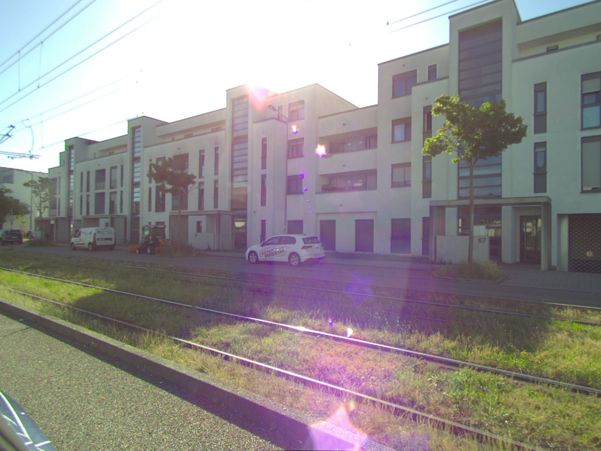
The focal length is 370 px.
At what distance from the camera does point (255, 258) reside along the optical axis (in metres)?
18.8

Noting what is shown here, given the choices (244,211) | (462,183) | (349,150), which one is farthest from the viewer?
(244,211)

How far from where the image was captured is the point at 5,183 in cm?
6773

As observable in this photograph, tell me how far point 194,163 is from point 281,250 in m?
19.9

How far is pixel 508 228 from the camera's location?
1842 centimetres

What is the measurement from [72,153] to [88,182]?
7.17 meters

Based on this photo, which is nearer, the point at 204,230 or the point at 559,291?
the point at 559,291

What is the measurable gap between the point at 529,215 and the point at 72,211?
166ft

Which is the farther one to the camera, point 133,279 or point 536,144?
point 536,144

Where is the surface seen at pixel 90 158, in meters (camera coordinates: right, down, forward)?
(-27.19, -8.50, 49.22)

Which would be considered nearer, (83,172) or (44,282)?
(44,282)

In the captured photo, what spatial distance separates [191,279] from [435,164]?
50.3 ft

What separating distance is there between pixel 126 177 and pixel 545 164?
1512 inches

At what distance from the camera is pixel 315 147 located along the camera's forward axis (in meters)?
28.1

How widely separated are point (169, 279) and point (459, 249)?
40.9 ft

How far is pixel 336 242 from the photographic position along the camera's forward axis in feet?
88.8

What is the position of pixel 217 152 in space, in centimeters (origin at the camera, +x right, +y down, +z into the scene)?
(-712, -612, 3252)

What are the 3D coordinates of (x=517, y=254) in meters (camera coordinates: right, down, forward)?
(11.33, 1.45, 19.32)

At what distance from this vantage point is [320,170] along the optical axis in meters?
28.1

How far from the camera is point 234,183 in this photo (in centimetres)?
3196

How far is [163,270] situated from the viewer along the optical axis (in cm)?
1428

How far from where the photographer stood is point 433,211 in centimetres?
2093

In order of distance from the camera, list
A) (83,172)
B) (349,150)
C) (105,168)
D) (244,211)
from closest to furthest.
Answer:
(349,150) → (244,211) → (105,168) → (83,172)
